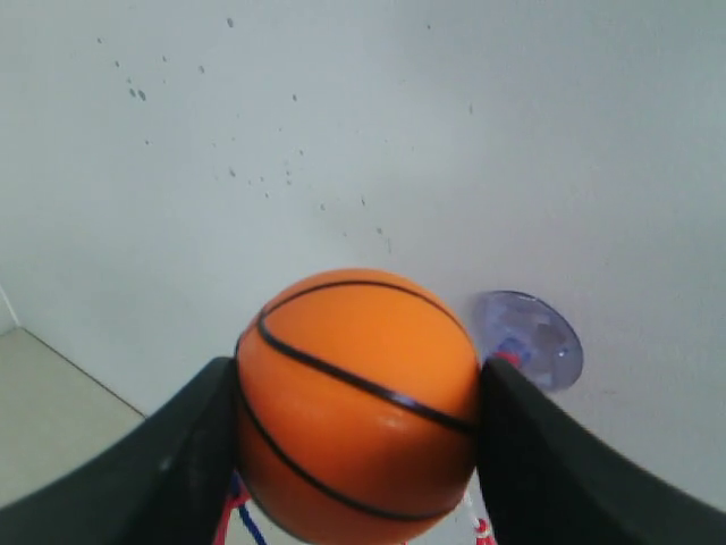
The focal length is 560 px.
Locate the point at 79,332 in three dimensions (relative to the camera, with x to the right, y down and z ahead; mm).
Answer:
(-275, 81, 550)

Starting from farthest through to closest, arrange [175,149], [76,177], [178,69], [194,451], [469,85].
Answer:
[76,177] > [175,149] > [178,69] > [469,85] > [194,451]

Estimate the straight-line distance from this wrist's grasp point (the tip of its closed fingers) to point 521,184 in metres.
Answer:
0.086

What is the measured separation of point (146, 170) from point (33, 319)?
1.497 ft

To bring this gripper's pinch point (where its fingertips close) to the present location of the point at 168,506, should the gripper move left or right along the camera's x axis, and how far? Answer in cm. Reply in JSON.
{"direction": "left", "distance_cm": 2.6}

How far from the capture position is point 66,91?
33.9cm

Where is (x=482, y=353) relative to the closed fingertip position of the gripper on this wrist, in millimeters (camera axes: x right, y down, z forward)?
(44, 6, 81)

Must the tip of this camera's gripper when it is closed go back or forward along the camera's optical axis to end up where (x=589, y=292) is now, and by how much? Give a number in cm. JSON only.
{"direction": "forward", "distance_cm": 4.9}

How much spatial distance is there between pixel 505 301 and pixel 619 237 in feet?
0.149

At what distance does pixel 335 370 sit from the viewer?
9.9 centimetres

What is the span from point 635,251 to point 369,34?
0.342 ft

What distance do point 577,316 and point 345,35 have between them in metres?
0.118

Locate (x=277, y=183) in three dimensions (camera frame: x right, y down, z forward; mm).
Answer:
(-37, -29, 244)

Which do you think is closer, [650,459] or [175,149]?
[650,459]

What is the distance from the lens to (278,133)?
9.06 inches

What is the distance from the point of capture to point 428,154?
0.610ft

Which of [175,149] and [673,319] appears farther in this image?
[175,149]

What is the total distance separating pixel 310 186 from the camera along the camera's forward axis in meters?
0.231

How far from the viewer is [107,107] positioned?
1.029ft

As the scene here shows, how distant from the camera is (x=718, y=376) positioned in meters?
0.154

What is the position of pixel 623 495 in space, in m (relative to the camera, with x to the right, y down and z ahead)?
(0.034, 0.032, 0.073)

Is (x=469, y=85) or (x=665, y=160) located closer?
(x=665, y=160)

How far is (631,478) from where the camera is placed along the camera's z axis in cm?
7.7

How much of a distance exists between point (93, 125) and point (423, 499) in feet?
1.083

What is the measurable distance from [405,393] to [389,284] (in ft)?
0.080

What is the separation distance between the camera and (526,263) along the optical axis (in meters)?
0.179

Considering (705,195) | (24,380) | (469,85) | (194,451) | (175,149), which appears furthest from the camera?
(24,380)
